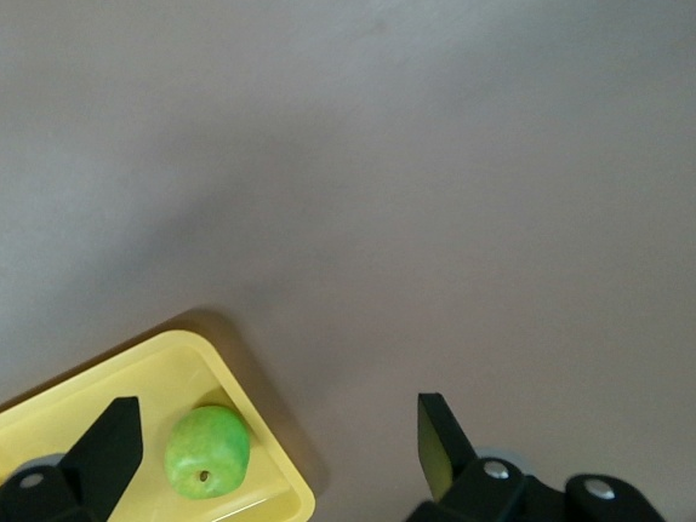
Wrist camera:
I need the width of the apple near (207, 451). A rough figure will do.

8 cm.

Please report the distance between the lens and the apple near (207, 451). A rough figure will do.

41 cm.

